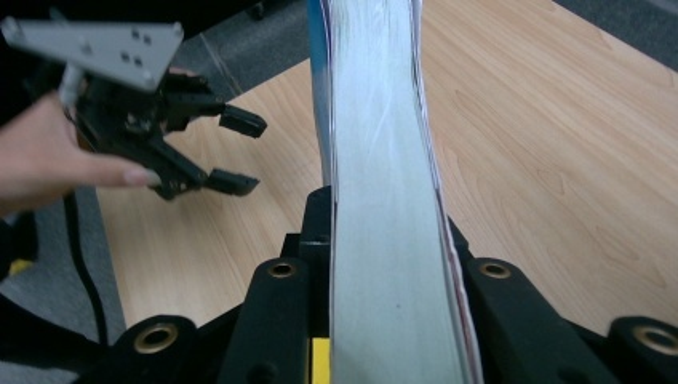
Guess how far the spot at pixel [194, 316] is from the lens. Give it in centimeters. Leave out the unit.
32.0
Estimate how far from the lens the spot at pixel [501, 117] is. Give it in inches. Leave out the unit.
14.3
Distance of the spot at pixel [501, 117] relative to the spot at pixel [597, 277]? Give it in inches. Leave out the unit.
6.9
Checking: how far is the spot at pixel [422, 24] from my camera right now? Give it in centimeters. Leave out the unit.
44.8
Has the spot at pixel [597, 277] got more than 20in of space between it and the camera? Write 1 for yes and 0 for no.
0
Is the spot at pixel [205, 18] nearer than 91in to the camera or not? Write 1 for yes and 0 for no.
1
